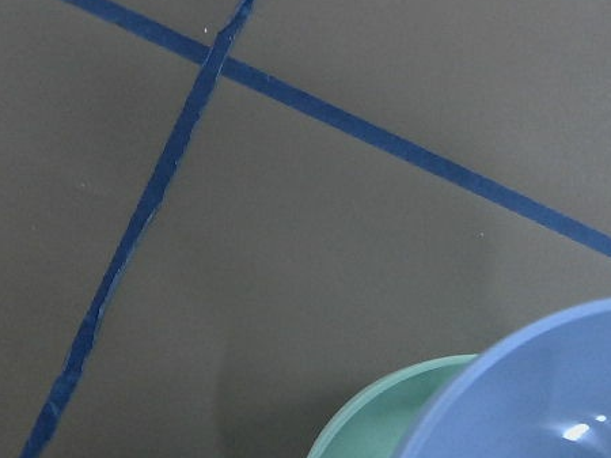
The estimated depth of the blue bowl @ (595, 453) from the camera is 20.3 centimeters.
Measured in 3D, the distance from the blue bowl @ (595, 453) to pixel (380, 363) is 12.0 centimeters.
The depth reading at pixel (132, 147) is 30.0 centimeters.
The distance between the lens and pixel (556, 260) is 32.1 centimeters.
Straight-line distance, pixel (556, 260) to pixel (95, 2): 25.8 centimeters.
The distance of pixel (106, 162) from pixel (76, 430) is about 12.5 centimeters.
